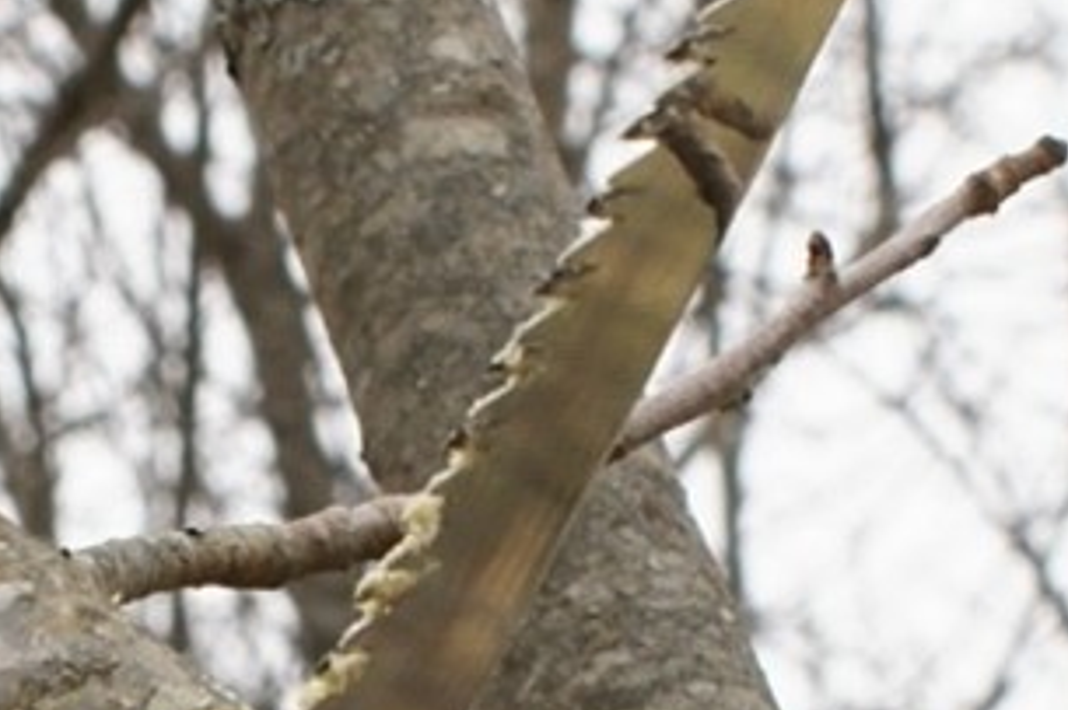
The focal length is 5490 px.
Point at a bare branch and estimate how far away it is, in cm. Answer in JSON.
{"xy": [646, 424], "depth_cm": 65.9}
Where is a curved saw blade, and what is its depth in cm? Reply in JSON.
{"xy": [667, 204], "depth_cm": 59.6}
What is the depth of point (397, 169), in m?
0.857
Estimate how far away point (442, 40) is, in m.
0.876
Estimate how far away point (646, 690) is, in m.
0.764
